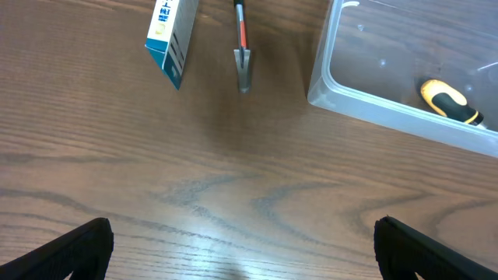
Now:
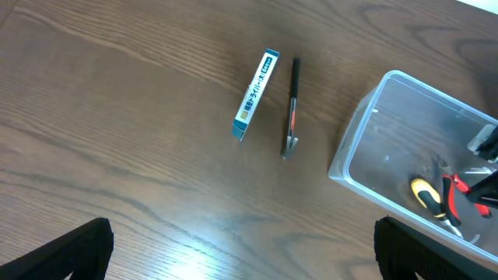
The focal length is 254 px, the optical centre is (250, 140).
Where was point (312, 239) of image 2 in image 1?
[303, 190]
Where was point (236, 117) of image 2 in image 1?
[149, 35]
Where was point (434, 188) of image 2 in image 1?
[454, 88]
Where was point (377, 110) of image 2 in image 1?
[357, 3]
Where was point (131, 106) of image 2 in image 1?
[14, 66]
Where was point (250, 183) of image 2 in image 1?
[205, 135]
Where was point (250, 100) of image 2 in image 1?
[165, 6]
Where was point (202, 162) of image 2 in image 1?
[132, 120]
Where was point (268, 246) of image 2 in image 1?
[245, 212]
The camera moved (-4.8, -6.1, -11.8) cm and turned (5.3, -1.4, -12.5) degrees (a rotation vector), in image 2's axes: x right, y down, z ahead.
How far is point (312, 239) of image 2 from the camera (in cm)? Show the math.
In image 1: (303, 190)
Lens distortion: small
Without the rotation = (303, 190) rotated by (-5.3, 1.4, 12.5) degrees = (296, 226)
Disparity in x = 296 - 312 = -16 px
Pixels from centre = 296 - 250 = 46 px
Depth = (focal length · move right - pixels from centre · move ahead) / disparity = (254 · (-4.8) - 46 · (-11.8)) / (-16) = (-1219.2 - (-542.8)) / (-16) = -676.4 / (-16) = 42.3 cm
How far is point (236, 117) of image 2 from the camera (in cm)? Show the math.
In image 1: (149, 35)
Lens distortion: small
Without the rotation = (149, 35) rotated by (-5.3, 1.4, 12.5) degrees = (181, 45)
Disparity in y = 45 - 117 = -72 px
Pixels from centre = 45 - 140 = -95 px
Depth = (focal length · move down - pixels from centre · move ahead) / disparity = (254 · (-6.1) - (-95) · (-11.8)) / (-72) = (-1549.4 - 1121) / (-72) = -2670.4 / (-72) = 37.1 cm
